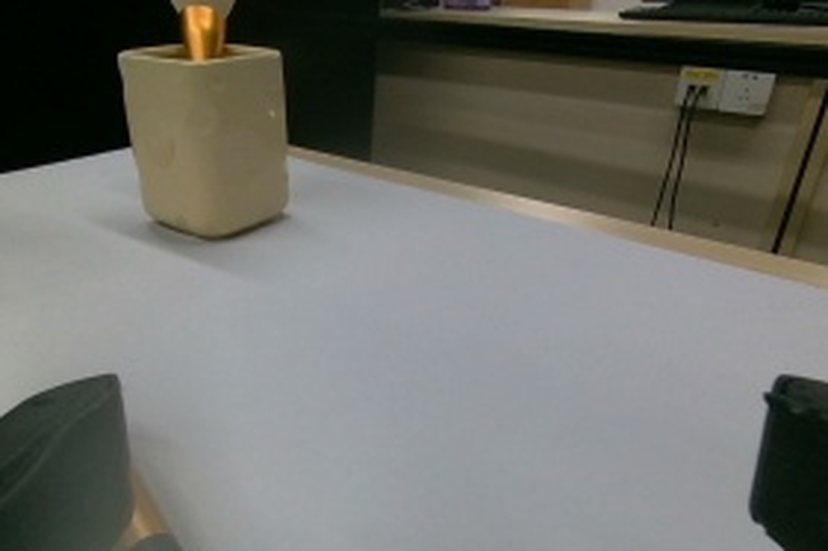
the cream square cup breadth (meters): 0.095
